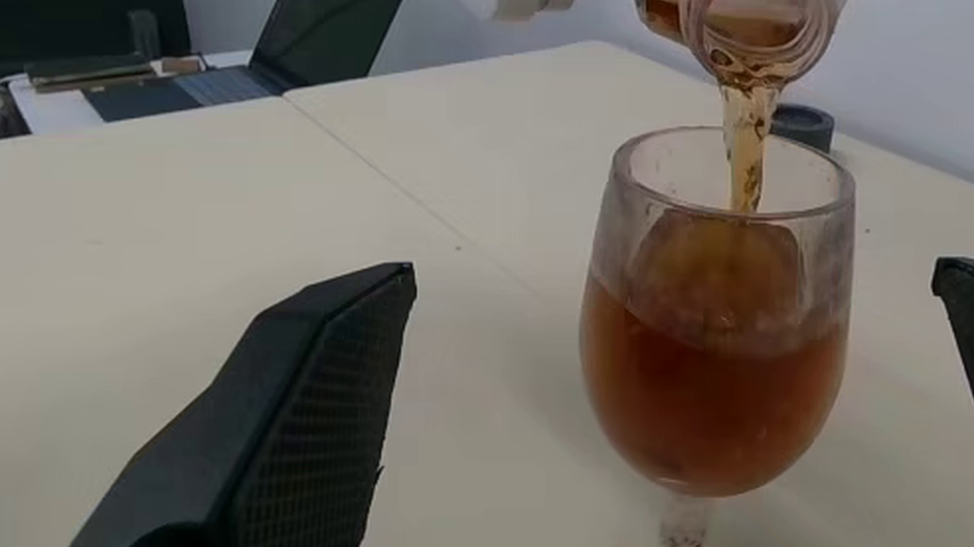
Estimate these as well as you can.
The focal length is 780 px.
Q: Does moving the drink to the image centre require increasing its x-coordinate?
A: no
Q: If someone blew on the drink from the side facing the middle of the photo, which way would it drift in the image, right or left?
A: right
